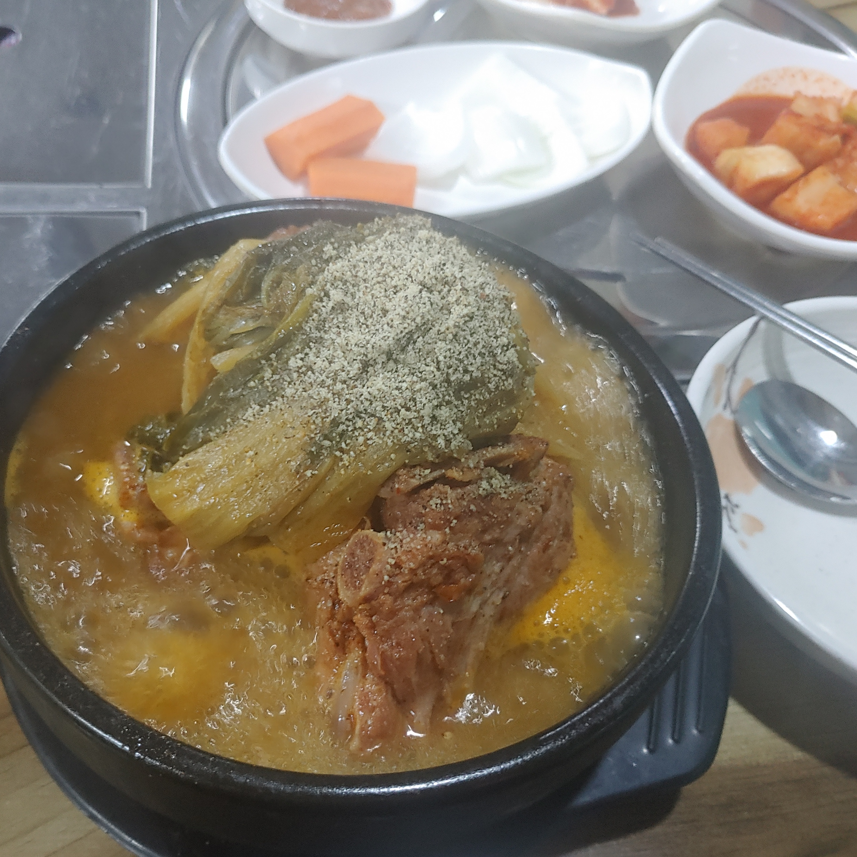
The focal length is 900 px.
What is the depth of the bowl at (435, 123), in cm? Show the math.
Edges: (225, 128), (648, 128)
True size ≈ 18.9 cm
Size in the image = 648 − 225 = 423 px
Depth = focal length × true size / size in the image = 900 × 18.9 / 423 = 40.2 cm
